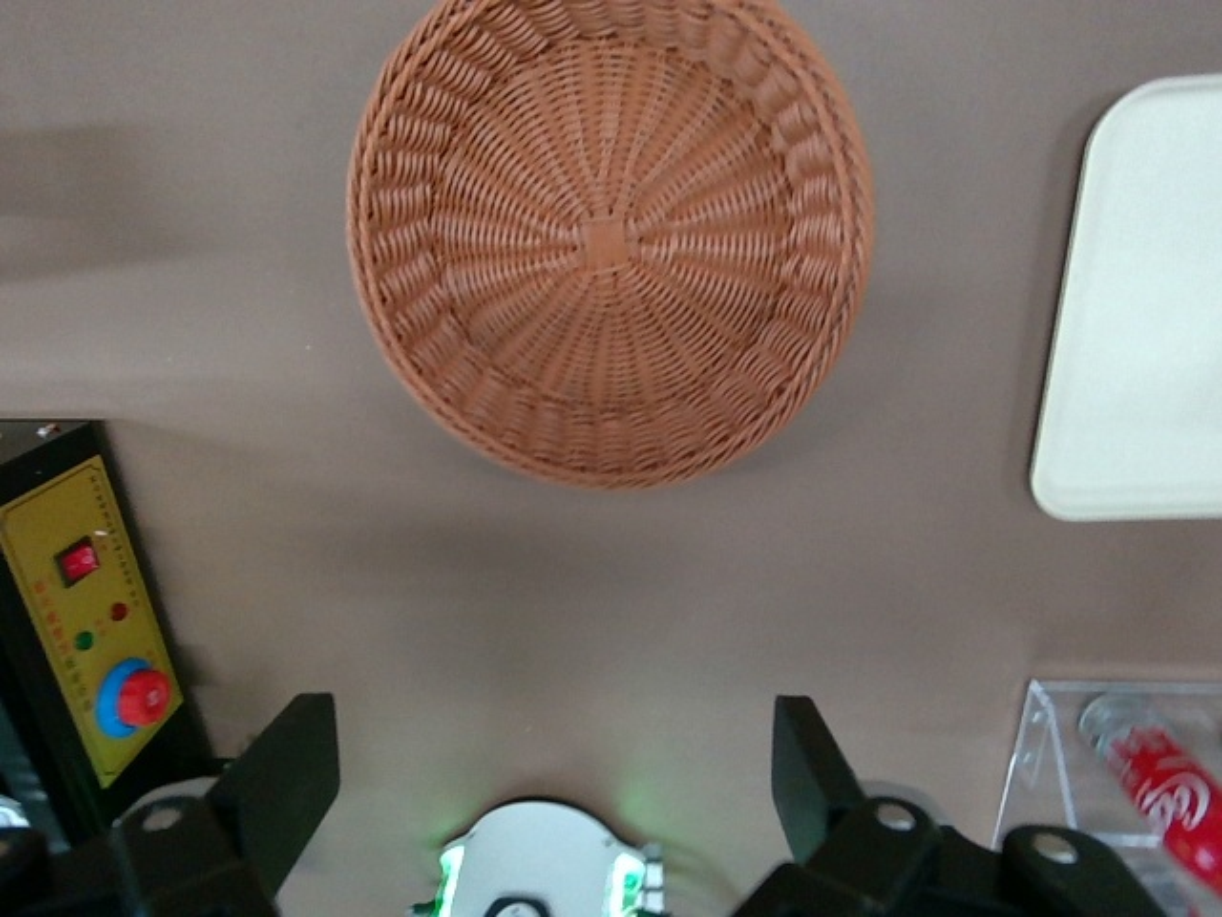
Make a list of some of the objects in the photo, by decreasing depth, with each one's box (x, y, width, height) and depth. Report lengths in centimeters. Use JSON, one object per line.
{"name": "clear plastic container", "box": [995, 680, 227, 237], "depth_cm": 60.0}
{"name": "yellow black control box", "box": [0, 422, 210, 420], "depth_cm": 53.4}
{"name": "red soda bottle", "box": [1079, 695, 143, 199], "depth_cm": 48.4}
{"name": "white plastic tray", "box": [1031, 76, 191, 444], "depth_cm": 47.7}
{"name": "brown wicker basket", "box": [349, 0, 524, 487], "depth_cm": 44.9}

